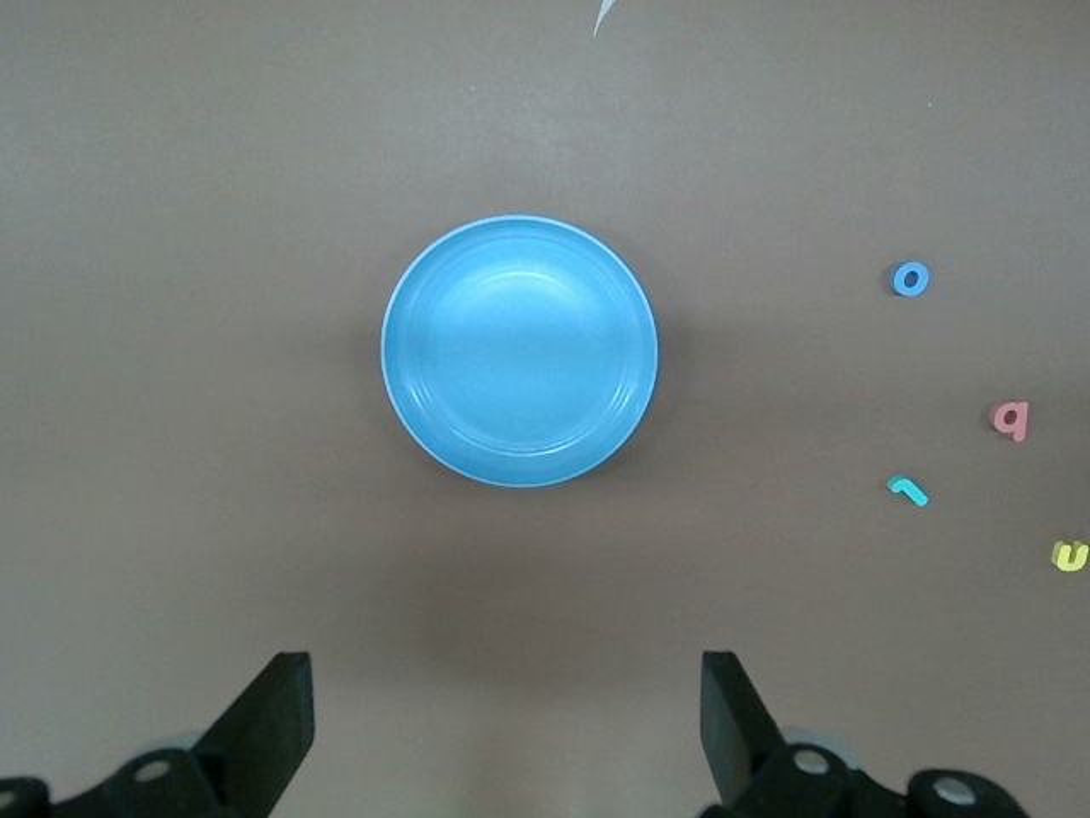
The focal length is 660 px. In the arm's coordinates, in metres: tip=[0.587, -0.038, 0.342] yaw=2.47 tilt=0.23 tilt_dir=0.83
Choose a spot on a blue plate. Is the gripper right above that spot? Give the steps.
Blue plate: at (520, 345)
Going straight down, the gripper lands at: (542, 355)
Offset right in the image ≈ -0.016 m
Offset up in the image ≈ 0.008 m
Image right, in the arm's axes = (cos(yaw), sin(yaw)) = (cos(2.47), sin(2.47)) = (-0.783, 0.622)
Image up, in the arm's axes = (-sin(yaw), cos(yaw)) = (-0.622, -0.783)
Move = offset right · image right + offset up · image up = -0.016 · (-0.783, 0.622) + 0.008 · (-0.622, -0.783) = (0.008, -0.016) m
Target = tip + move = (0.587, -0.038) + (0.008, -0.016) = (0.595, -0.054) m
Length of the move = √(0.008² + (-0.016)²) = 0.018 m
Lined up (within 0.02 m)? 0.018 < 0.02, so yes
